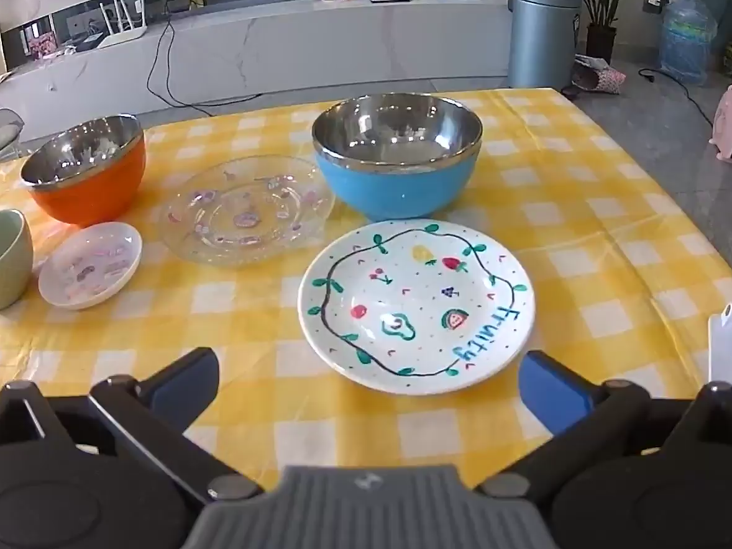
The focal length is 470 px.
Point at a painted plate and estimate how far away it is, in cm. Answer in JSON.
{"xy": [420, 307], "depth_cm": 28.3}
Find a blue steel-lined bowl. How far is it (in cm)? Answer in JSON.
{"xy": [409, 148], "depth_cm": 36.4}
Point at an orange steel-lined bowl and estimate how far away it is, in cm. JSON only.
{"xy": [85, 176], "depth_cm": 32.2}
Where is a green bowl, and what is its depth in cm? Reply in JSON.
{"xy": [2, 237], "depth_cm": 31.8}
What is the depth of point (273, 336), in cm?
27.8
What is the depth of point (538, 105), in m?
0.525
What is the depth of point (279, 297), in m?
0.303
